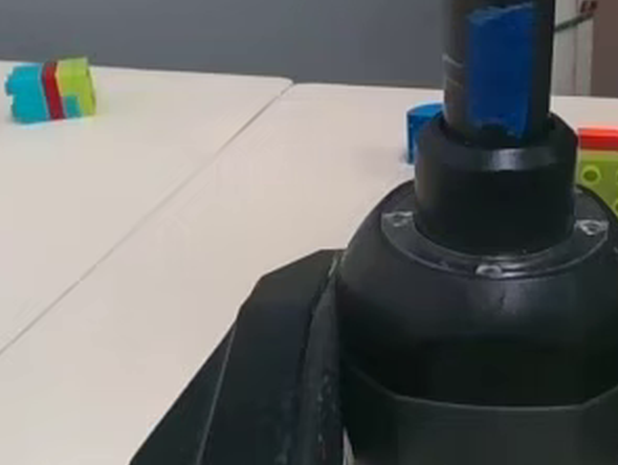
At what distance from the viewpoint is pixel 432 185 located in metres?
0.08

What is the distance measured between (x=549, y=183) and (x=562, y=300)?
0.01m

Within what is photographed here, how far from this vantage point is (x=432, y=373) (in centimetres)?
7.7

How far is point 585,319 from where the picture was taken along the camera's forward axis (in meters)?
0.07

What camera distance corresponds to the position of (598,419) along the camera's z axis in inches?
3.05

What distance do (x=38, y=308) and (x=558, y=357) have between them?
0.33 meters

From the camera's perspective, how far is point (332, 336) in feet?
0.27

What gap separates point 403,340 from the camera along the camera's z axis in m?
0.08

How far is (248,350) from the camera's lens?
75mm

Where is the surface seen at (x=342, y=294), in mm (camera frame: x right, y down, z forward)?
(4, 6, 84)

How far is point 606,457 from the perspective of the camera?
0.266 ft

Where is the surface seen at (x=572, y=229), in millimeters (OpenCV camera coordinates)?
(26, 0, 80)

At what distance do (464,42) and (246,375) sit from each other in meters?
0.04

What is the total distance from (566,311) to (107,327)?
0.30 m

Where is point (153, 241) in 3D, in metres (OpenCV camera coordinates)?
(-0.074, 0.005, 0.412)

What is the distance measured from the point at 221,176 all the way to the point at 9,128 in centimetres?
18.4

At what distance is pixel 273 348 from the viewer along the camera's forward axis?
0.07 meters

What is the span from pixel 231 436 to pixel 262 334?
0.01 meters
